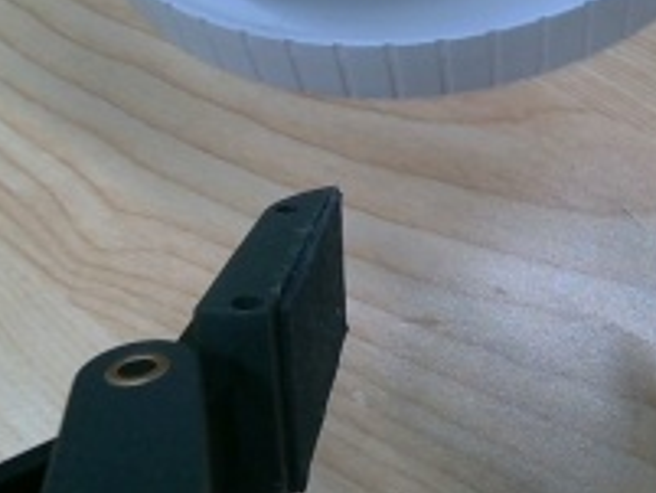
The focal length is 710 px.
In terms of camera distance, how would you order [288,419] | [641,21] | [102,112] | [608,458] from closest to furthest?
[288,419], [608,458], [641,21], [102,112]

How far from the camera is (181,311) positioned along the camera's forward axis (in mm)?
134

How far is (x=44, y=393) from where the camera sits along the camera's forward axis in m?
0.13

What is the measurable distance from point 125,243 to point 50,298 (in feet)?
0.05

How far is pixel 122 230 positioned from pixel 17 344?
2.7 cm

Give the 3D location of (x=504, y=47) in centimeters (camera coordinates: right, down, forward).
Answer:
(3.5, -3.9, 13.5)

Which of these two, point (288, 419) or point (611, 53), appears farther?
point (611, 53)

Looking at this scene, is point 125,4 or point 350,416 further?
point 125,4

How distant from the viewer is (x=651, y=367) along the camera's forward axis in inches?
4.30

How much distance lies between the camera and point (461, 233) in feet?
0.42

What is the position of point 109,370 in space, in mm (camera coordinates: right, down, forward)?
(-21, 12, 73)

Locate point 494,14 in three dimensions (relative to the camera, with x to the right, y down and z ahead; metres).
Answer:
(0.032, -0.045, 0.134)

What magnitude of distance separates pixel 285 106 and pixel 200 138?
0.02 meters

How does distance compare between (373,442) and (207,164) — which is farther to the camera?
(207,164)

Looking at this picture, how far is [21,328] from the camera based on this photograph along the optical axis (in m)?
0.14

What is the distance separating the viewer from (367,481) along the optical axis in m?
0.11

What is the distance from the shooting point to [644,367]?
11.0cm

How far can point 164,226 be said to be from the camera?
0.14 m

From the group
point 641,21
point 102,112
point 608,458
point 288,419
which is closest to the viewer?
point 288,419

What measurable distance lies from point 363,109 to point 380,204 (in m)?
0.02

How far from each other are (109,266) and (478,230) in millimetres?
70

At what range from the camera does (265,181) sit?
144mm
